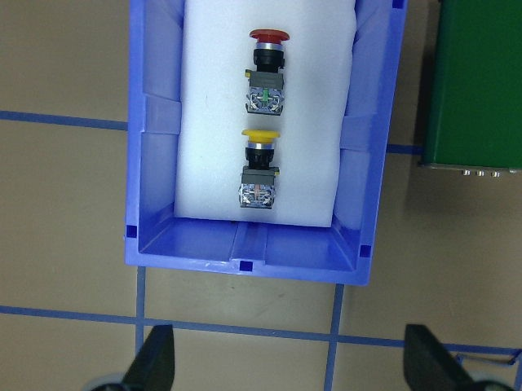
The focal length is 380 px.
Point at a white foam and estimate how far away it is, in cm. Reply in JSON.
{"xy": [218, 45], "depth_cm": 38.2}
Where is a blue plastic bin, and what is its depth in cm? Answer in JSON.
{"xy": [334, 254], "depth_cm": 34.3}
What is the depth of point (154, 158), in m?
0.328
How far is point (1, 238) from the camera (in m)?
0.452
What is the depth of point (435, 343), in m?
0.129
